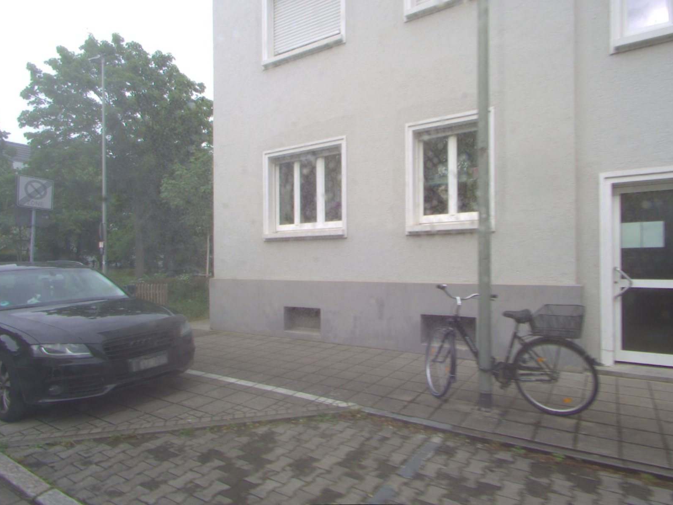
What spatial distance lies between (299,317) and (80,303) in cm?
358

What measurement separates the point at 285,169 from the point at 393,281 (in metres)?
3.43

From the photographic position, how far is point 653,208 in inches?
188

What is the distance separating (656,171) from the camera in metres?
4.58

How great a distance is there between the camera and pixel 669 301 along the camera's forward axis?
459 centimetres

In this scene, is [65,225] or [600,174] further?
[65,225]

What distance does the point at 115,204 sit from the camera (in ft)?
115

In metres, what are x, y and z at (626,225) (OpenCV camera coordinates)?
(3.62, -0.33, 4.98)

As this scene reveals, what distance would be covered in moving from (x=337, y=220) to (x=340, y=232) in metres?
0.60

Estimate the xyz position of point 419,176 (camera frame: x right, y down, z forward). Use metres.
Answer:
(1.27, -1.11, 6.29)

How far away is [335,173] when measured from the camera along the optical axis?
25.2ft

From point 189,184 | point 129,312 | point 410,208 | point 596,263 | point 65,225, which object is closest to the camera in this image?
point 129,312

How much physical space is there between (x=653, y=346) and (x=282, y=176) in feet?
21.3

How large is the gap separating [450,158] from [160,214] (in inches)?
1117

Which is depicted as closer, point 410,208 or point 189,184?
point 410,208

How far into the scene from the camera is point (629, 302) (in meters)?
4.83

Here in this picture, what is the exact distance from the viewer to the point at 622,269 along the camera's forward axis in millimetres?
4903

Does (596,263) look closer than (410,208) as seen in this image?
Yes

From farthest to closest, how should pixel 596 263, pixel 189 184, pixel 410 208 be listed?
pixel 189 184, pixel 410 208, pixel 596 263

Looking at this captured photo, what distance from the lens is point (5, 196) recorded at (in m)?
27.0

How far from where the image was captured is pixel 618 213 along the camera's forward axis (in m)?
4.93

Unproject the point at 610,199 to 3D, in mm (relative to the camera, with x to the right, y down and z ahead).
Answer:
(3319, -616, 4836)

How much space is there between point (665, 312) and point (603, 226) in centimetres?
118
